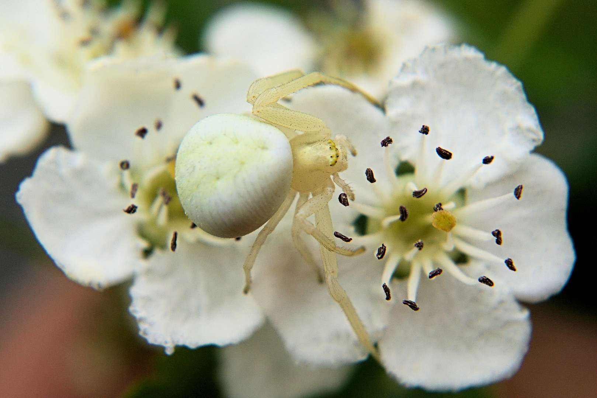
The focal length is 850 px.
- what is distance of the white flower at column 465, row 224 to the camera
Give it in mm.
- 39 millimetres.
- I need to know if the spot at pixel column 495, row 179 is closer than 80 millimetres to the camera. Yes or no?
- Yes.
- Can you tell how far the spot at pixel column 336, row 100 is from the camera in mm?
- 39 millimetres.
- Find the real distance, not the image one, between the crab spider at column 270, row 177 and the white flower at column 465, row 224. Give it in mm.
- 10 millimetres.
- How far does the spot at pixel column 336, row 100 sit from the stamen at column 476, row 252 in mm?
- 9 millimetres.
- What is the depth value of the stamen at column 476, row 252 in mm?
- 38 millimetres.
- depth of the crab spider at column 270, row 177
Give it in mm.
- 36 millimetres.
